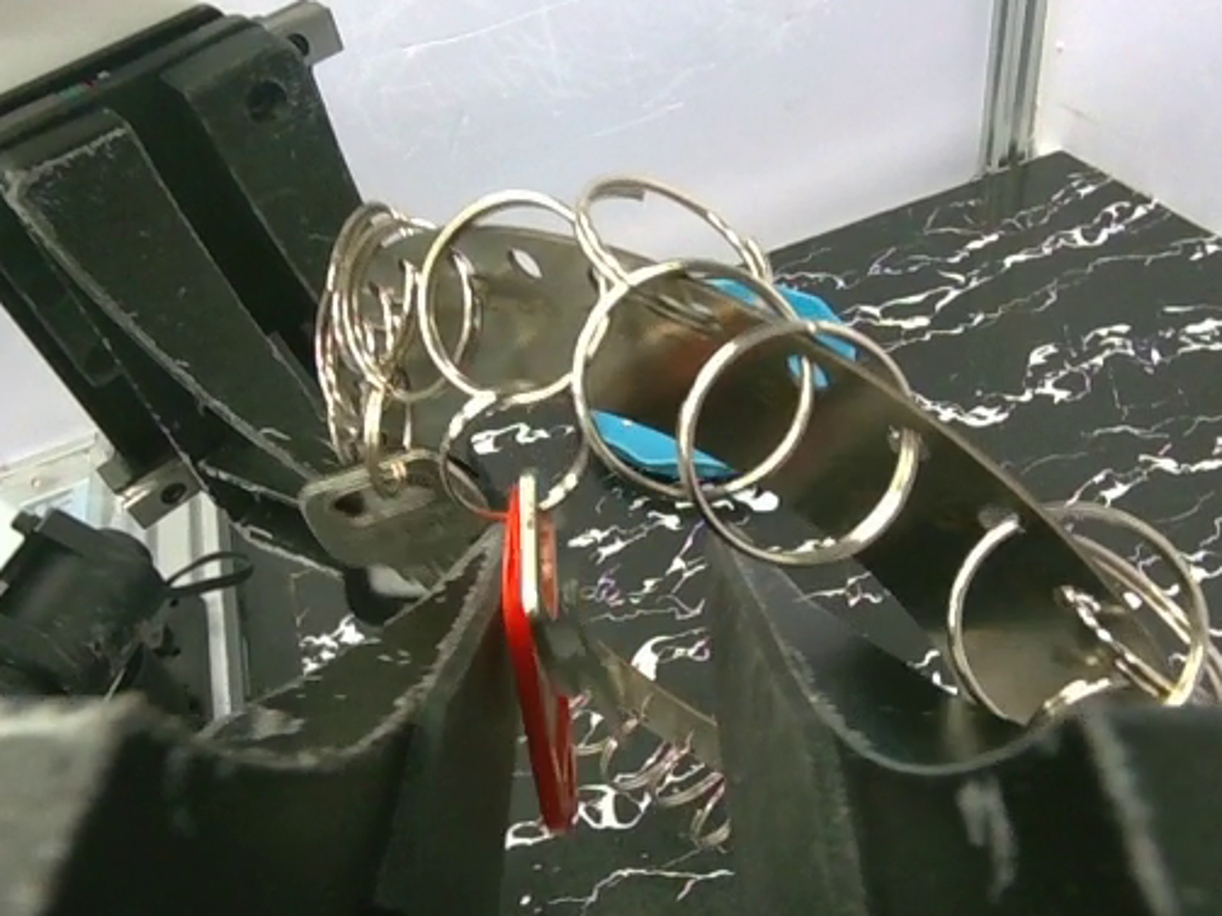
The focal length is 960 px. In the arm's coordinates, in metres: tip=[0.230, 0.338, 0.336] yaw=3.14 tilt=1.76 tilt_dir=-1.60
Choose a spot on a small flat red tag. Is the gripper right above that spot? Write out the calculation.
Small flat red tag: at (530, 671)
Going straight down, the gripper lands: below the picture
Gap right in the picture ≈ -0.009 m
Gap up in the picture ≈ -0.030 m (measured in the arm's xy plane; from this camera angle, the point appears above the landing spot)
Picture right, in the arm's axes = (cos(yaw), sin(yaw)) = (cos(3.14), sin(3.14)) = (-1.000, 0.002)
Picture up, in the arm's axes = (-sin(yaw), cos(yaw)) = (-0.002, -1.000)
Move = gap right × picture right + gap up × picture up = -0.009 × (-1.000, 0.002) + (-0.030) × (-0.002, -1.000) = (0.009, 0.030) m
Target = tip + move = (0.230, 0.338) + (0.009, 0.030) = (0.239, 0.368) m
Distance to move = √(0.009² + 0.030²) = 0.031 m
Lined up (within 0.02 m)? 0.031 ≥ 0.02, so no
